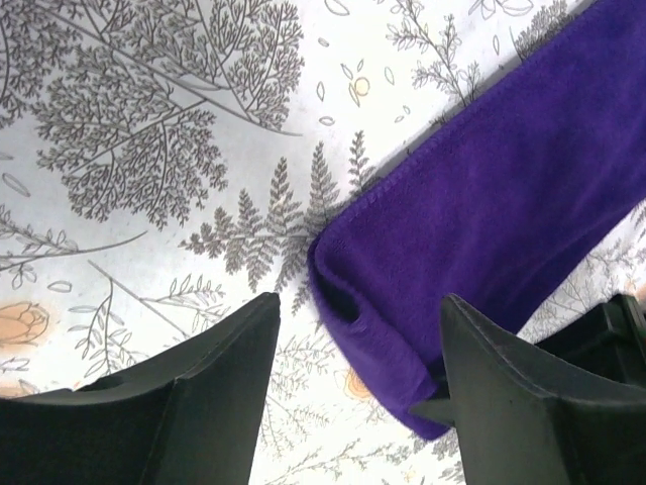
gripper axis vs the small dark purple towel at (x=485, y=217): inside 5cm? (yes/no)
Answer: No.
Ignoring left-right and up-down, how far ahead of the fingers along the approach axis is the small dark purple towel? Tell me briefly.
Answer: Approximately 8.4cm.
